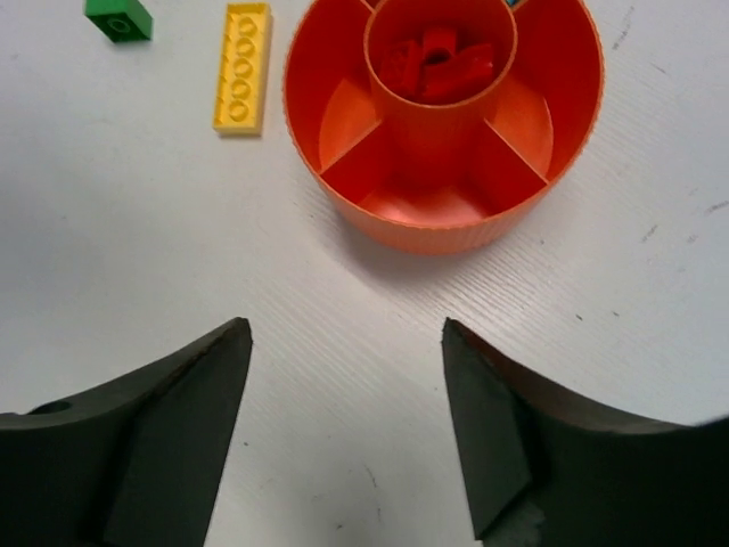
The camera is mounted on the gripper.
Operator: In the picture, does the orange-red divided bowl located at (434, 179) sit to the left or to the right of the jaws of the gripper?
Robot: right
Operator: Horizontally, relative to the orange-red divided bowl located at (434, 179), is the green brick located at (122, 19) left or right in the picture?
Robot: left
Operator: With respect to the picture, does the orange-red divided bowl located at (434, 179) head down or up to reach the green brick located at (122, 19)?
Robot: up
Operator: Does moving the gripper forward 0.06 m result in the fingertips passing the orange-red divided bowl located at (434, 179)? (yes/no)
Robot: no
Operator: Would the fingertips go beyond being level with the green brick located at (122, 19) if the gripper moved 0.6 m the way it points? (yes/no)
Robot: yes
